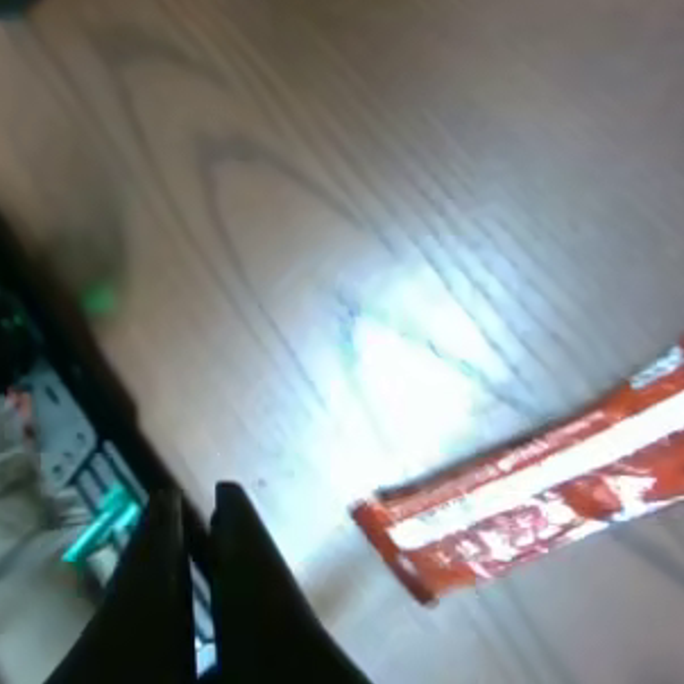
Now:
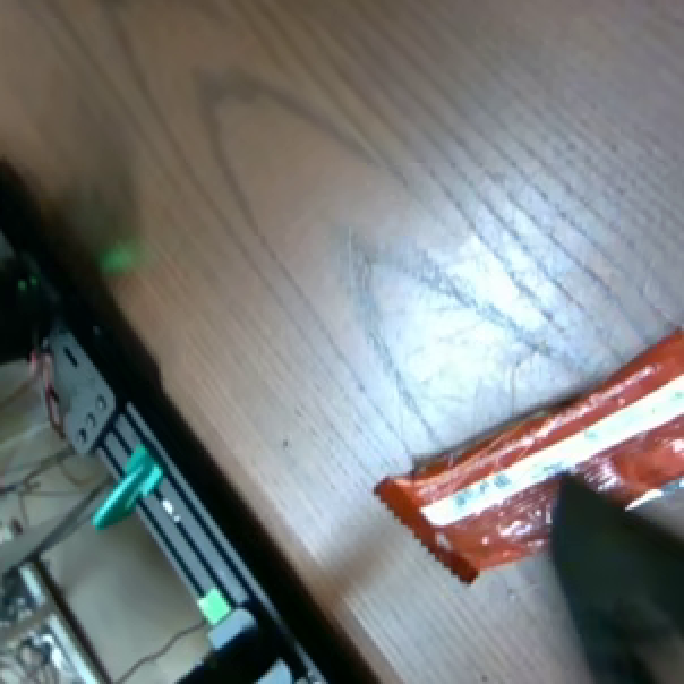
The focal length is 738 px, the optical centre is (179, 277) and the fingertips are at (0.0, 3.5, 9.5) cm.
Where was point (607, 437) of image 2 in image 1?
[559, 472]
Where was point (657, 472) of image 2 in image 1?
[603, 505]
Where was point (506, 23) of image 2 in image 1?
[488, 118]
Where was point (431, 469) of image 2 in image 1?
[402, 493]
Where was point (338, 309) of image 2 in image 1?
[321, 357]
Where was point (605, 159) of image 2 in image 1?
[568, 237]
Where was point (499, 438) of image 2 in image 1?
[464, 468]
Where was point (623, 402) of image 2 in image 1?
[576, 442]
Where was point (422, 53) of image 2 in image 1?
[412, 136]
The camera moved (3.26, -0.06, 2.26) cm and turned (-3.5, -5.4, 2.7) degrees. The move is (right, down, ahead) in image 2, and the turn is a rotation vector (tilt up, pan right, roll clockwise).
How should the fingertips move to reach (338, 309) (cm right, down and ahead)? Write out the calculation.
Match in image 1: (321, 357)
Lens distortion: small
With the camera's turn undone = (321, 357) rotated by (3.5, 5.4, -2.7) degrees = (397, 304)
Shift in x = 397 − 338 = 59 px
Pixels from centre = 397 − 179 = 218 px
Depth = (focal length × move right − pixels from centre × move ahead) / shift = (738 × 3.26 − 218 × 2.26) / 59 = (2405.88 − 492.68) / 59 = 1913.2 / 59 = 32.4 cm
Right of the camera = (x − centre x) × depth / focal length = (338 − 179) × 32.4 / 738 = 7.0 cm
Down from the camera = (y − centre y) × depth / focal length = (309 − 277) × 32.4 / 738 = 1.4 cm
From the fingertips = (right, down, depth) − fingertips = (7.0, 1.4, 32.4) − (0.0, 3.5, 9.5) = (7.0, -2.1, 22.9) cm
Would closing now pinch that exact spot? no
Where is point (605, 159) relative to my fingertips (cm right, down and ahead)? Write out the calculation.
Match in image 1: (568, 237)
Lens distortion: small
With the camera's turn undone = (568, 237) rotated by (3.5, 5.4, -2.7) degrees = (661, 167)
Shift in x = 661 − 605 = 56 px
Pixels from centre = 661 − 179 = 482 px
Depth = (focal length × move right − pixels from centre × move ahead) / shift = (738 × 3.26 − 482 × 2.26) / 56 = (2405.88 − 1089.32) / 56 = 1316.56 / 56 = 23.5 cm
Right of the camera ≈ 13.7 cm
Down from the camera ≈ -3.8 cm
From the fingertips = (right, down, depth) − fingertips = (13.7, -3.8, 23.5) − (0.0, 3.5, 9.5) = (13.7, -7.3, 14.0) cm
Would closing now pinch that exact spot? no
